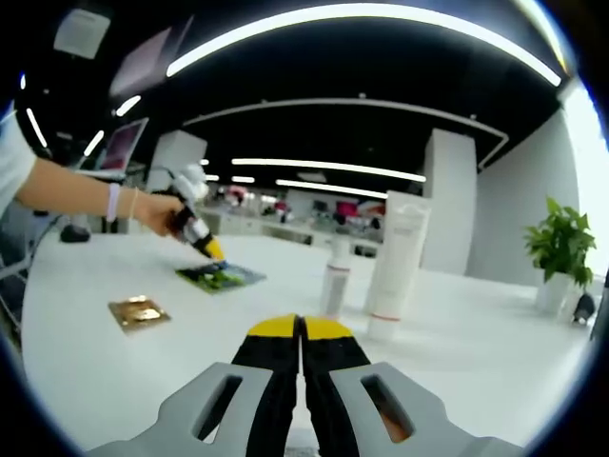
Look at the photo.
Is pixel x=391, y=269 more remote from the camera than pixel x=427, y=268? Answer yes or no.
no
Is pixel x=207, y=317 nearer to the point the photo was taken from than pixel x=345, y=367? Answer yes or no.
no
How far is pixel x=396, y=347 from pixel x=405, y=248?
approximately 125 millimeters
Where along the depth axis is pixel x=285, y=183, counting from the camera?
approximately 5093 millimeters
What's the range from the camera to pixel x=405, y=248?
approximately 218 millimeters
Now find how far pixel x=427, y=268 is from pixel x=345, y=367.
approximately 2736 millimeters
